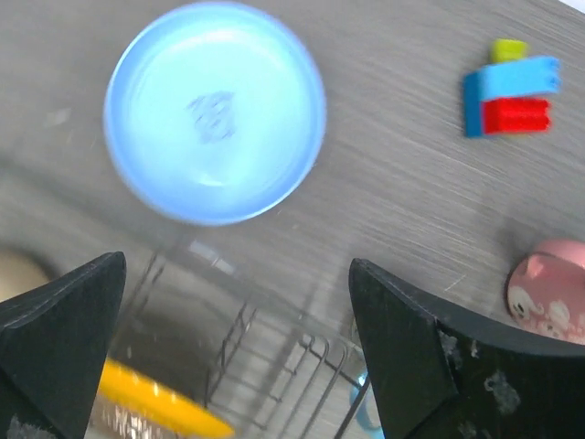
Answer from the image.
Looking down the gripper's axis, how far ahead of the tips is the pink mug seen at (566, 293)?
3.3 inches.
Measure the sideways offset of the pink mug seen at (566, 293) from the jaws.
11.1 inches to the right.
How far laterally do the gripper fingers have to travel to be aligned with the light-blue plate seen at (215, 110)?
0.9 inches to the left.
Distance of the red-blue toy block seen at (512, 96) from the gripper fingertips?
14.2 inches.
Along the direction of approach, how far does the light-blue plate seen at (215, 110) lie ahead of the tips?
9.7 inches.
